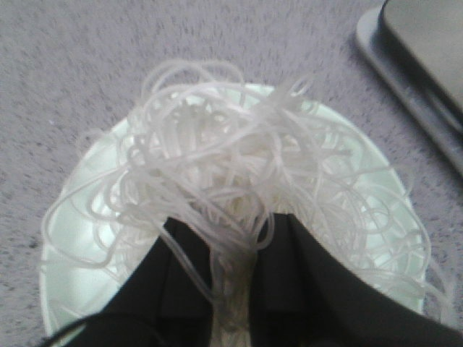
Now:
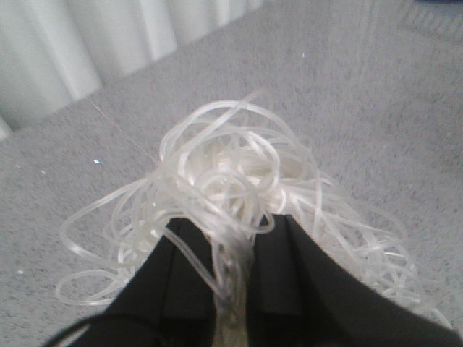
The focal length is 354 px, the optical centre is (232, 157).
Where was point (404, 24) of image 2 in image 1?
out of view
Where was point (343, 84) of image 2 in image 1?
out of view
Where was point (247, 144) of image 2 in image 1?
moved
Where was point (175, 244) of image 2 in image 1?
on the gripper
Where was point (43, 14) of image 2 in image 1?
out of view
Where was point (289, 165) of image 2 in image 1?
moved
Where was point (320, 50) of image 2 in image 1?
out of view
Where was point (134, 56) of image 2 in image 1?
out of view
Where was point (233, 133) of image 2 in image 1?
moved
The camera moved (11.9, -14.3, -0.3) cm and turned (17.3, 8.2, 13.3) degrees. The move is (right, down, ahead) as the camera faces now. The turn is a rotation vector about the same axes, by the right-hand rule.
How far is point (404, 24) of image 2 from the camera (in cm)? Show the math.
Match in image 1: out of view, so can't triangulate
Depth ≈ 54.0 cm
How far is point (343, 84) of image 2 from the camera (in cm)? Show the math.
Match in image 1: out of view, so can't triangulate
Depth ≈ 45.3 cm
